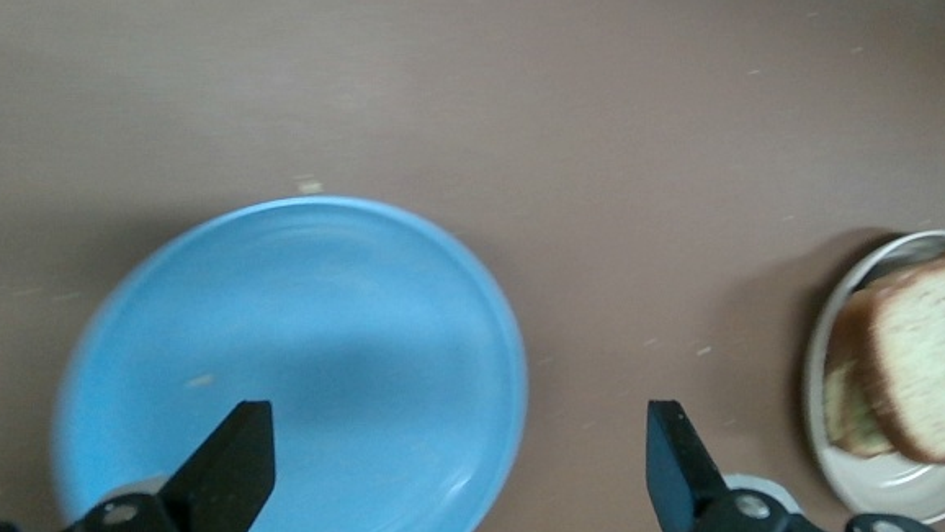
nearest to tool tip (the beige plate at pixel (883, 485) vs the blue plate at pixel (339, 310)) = the blue plate
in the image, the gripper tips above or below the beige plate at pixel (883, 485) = above
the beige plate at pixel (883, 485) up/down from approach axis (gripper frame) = down: 170 mm
